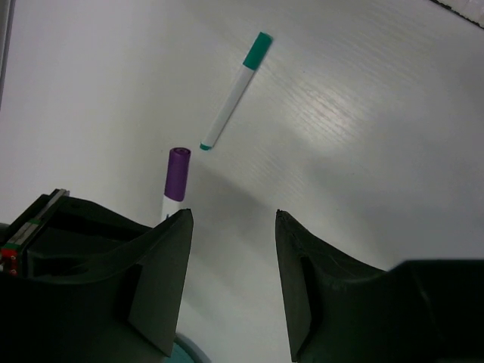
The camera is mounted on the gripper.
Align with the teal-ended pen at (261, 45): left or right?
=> Right.
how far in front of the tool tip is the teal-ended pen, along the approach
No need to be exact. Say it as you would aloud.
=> One hundred seventy-four millimetres.
